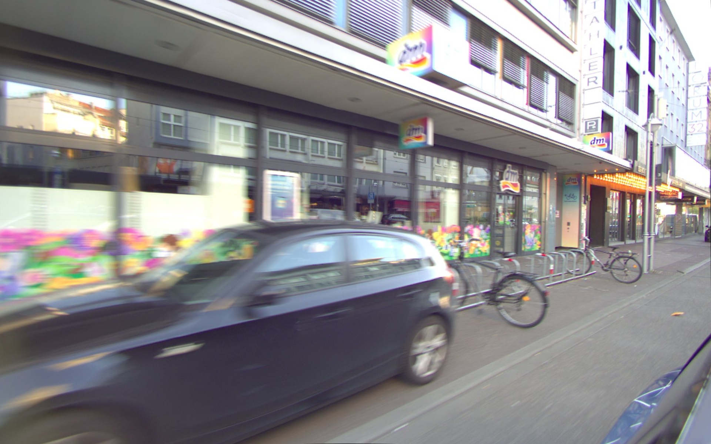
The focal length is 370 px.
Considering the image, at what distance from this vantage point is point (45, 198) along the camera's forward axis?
4.67 meters

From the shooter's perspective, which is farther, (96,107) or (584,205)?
(584,205)

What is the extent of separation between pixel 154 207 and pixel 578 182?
1779 cm

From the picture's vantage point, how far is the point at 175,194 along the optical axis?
223 inches

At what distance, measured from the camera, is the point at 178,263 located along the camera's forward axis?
3.23 meters

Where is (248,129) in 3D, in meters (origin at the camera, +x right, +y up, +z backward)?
(-2.03, 1.68, -7.27)

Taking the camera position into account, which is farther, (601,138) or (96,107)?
(601,138)

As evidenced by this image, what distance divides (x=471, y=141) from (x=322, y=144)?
14.6 feet

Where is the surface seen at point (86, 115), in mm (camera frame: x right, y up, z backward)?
(-4588, 1696, -6369)

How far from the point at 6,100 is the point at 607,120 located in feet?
76.0

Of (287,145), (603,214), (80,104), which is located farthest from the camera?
(603,214)

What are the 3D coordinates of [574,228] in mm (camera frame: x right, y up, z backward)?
(10440, -503, -17155)

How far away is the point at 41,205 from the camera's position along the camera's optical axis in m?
4.64

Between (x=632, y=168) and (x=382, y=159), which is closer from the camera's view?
(x=382, y=159)

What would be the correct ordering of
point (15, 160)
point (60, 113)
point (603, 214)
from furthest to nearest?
point (603, 214) > point (15, 160) > point (60, 113)

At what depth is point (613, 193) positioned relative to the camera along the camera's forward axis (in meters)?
19.6

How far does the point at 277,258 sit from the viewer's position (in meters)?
3.56

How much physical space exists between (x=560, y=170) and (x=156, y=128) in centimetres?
1744

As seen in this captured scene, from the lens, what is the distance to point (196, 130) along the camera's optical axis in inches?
261

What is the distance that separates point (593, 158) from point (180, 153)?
46.2 feet

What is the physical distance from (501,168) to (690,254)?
11.4m

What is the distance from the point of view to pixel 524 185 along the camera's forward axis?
14.7 metres

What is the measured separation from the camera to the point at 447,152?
394 inches
